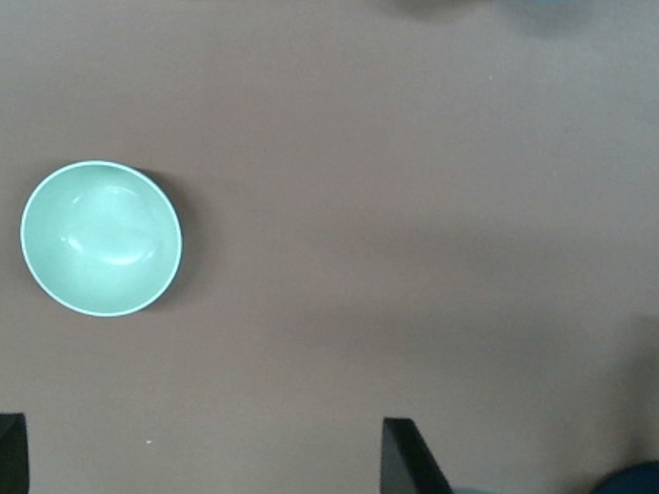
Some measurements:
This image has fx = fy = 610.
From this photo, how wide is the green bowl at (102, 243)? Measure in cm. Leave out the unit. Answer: 13.6
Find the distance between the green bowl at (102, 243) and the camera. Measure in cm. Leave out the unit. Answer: 55.7
